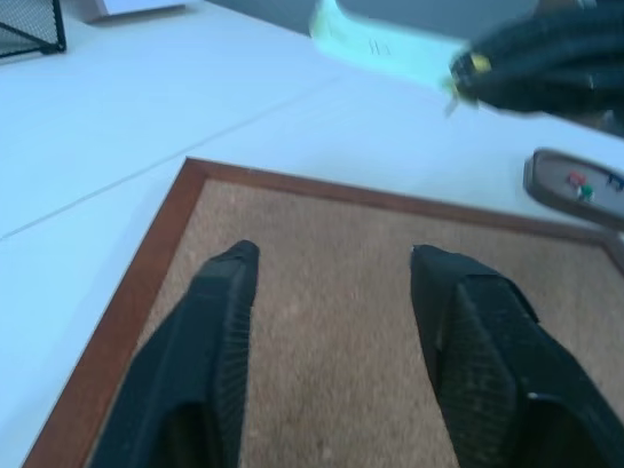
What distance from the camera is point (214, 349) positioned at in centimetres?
6.4

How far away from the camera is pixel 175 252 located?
22.0cm

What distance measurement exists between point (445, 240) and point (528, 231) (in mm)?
60

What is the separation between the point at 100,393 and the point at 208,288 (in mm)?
109

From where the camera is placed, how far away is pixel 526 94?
0.473 feet

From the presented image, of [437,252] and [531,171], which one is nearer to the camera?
[437,252]

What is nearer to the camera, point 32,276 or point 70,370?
point 70,370

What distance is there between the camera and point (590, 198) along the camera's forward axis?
1.071 ft

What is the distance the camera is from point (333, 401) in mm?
172

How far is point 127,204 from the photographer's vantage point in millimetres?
256

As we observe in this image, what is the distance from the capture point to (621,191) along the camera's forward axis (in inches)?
13.57

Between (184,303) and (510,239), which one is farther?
(510,239)

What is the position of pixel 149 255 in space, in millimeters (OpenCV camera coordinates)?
(-78, 11, 213)

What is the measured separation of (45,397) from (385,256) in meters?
0.166

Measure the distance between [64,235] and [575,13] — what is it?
23.9 centimetres

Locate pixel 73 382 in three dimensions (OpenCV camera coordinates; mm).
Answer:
(-85, 54, 158)

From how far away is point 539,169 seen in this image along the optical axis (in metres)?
0.349

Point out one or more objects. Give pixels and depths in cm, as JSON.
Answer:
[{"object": "tray", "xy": [589, 188], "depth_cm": 33.9}]
